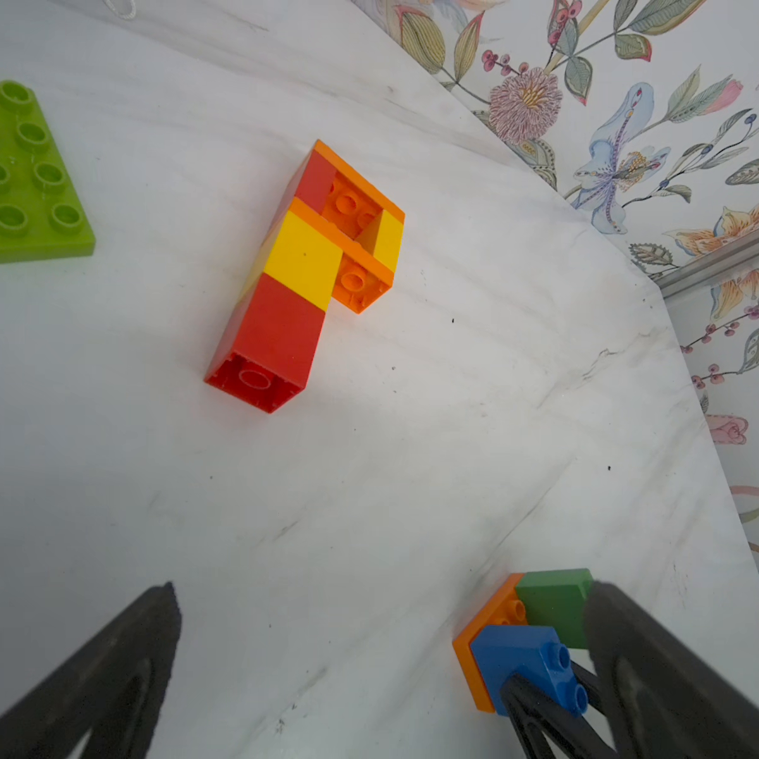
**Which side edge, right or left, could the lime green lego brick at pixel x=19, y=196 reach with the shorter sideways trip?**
left

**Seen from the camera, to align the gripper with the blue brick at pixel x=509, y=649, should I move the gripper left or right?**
right

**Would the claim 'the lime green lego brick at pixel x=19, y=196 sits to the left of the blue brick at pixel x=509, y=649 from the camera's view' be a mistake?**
no

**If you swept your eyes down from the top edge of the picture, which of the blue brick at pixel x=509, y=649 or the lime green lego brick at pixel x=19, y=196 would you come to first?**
the lime green lego brick

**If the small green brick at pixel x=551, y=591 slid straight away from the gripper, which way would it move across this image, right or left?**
right

